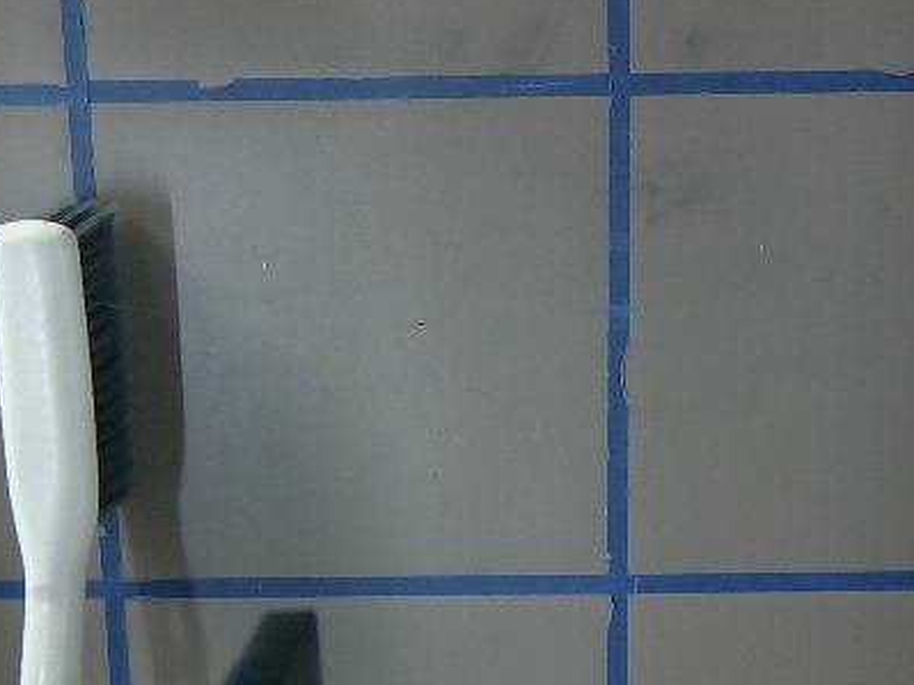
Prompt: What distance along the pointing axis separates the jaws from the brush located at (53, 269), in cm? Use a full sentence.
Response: The fingertips would draw level with the brush located at (53, 269) after a forward move of 27.6 cm.

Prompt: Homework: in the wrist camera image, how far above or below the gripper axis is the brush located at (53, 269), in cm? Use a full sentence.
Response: In the wrist view, the vertical jog that puts the tool tip in line with the brush located at (53, 269) is 2.3 cm up.

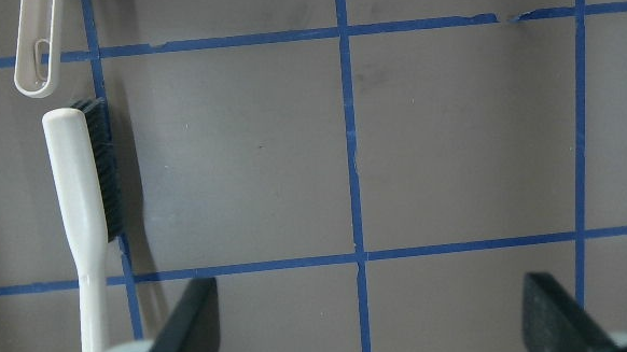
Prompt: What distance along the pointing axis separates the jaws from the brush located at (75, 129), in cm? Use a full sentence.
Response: The fingertips would draw level with the brush located at (75, 129) after a forward move of 28.2 cm.

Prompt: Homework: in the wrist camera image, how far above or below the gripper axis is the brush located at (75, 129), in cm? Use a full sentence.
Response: In the wrist view, the vertical jog that puts the tool tip in line with the brush located at (75, 129) is 1.1 cm up.

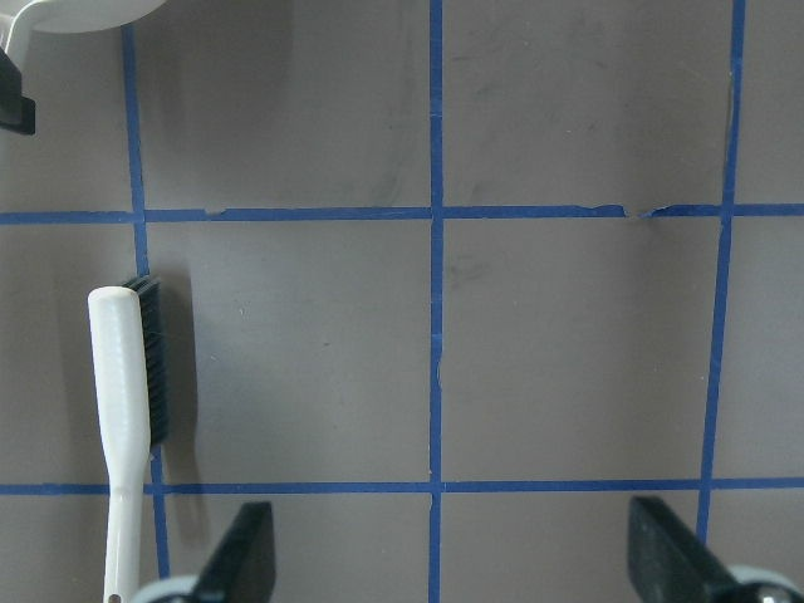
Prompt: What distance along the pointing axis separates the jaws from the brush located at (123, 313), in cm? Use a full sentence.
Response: The fingertips would draw level with the brush located at (123, 313) after a forward move of 27.5 cm.

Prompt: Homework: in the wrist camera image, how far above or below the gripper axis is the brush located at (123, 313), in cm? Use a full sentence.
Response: In the wrist view, the vertical jog that puts the tool tip in line with the brush located at (123, 313) is 2.4 cm up.

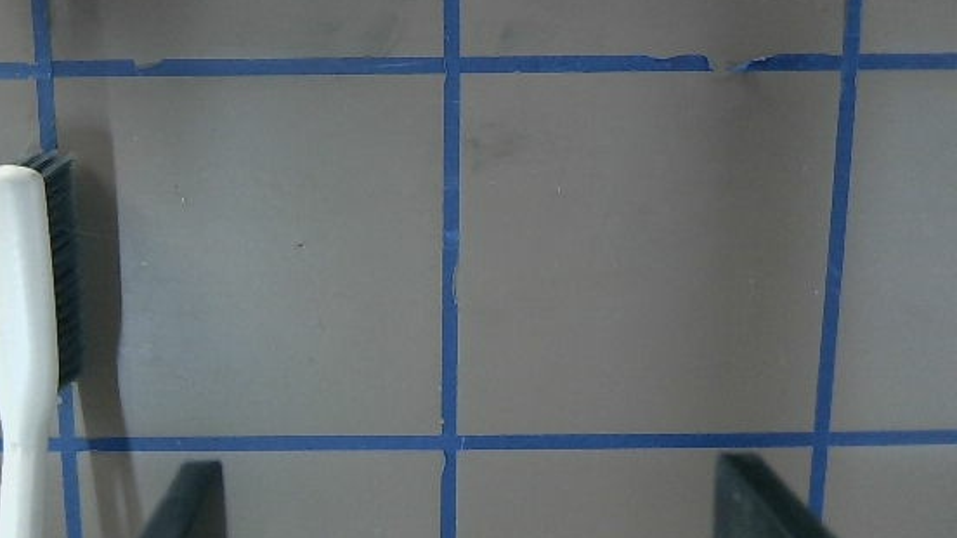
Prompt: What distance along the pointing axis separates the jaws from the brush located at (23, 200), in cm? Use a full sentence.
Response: The fingertips would draw level with the brush located at (23, 200) after a forward move of 27.9 cm.

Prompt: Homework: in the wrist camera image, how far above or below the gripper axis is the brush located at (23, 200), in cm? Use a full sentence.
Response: In the wrist view, the vertical jog that puts the tool tip in line with the brush located at (23, 200) is 2.4 cm up.

